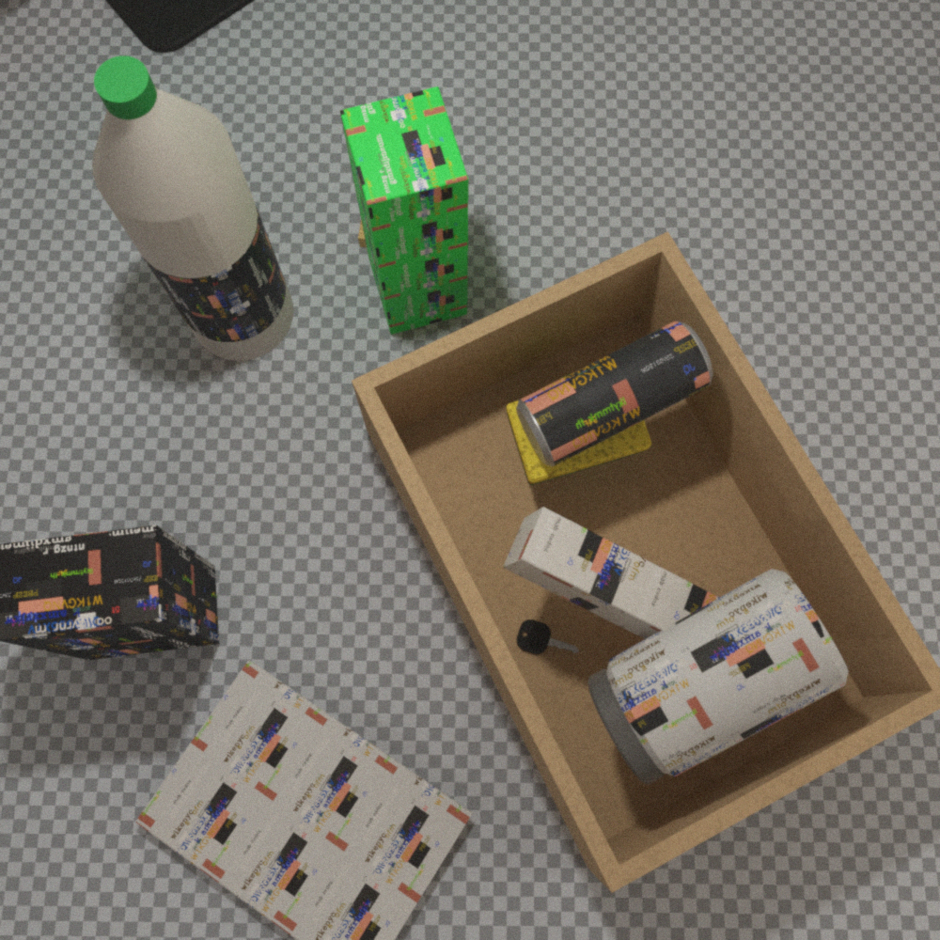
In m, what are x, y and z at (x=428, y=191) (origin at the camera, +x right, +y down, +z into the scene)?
(-0.027, -0.181, 0.644)

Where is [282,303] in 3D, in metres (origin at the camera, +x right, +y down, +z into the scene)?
(-0.152, -0.135, 0.805)

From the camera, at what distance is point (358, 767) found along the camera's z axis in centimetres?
73.9

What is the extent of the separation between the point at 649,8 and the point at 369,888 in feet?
2.633

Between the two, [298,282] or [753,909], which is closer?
[753,909]

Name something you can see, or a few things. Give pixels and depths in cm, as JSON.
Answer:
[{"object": "book", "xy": [303, 816], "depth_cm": 73.0}, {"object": "box", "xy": [411, 206], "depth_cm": 65.6}]

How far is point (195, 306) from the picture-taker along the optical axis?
0.736m

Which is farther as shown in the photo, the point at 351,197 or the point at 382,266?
the point at 351,197

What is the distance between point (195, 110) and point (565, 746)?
0.514 metres

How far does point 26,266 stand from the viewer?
2.819 ft

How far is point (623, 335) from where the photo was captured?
2.765 feet

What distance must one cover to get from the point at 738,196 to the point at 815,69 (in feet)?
0.508

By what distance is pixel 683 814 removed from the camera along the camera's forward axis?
677 mm

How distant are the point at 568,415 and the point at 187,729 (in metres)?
0.376

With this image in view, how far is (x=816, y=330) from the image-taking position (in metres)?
0.848

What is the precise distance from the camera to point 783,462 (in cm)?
70.6

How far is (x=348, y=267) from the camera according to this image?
861 mm

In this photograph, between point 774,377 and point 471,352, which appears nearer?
point 471,352
